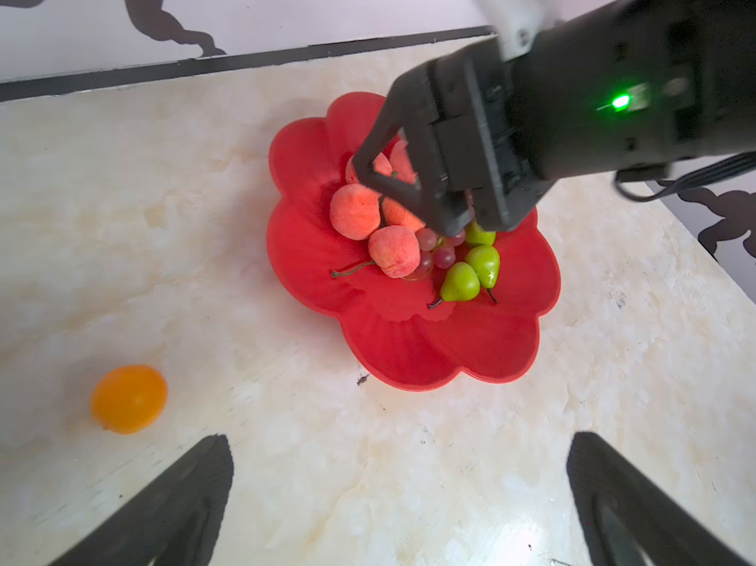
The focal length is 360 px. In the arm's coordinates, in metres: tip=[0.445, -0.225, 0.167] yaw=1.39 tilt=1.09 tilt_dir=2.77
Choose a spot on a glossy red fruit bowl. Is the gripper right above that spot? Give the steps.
Glossy red fruit bowl: at (406, 347)
Where the gripper would land: (303, 484)
Error right in the image ≈ 0.062 m
Error up in the image ≈ 0.080 m
Image right, in the arm's axes = (cos(yaw), sin(yaw)) = (cos(1.39), sin(1.39)) = (0.180, 0.984)
Image up, in the arm's axes = (-sin(yaw), cos(yaw)) = (-0.984, 0.180)
Move = error right * image right + error up * image up = 0.062 * (0.180, 0.984) + 0.080 * (-0.984, 0.180) = (-0.068, 0.075) m
Goal = tip + move = (0.445, -0.225) + (-0.068, 0.075) = (0.377, -0.150) m
Length of the move = sqrt((-0.068)^2 + 0.075^2) = 0.101 m
Lined up (within 0.02 m)? 0.101 >= 0.02, so no
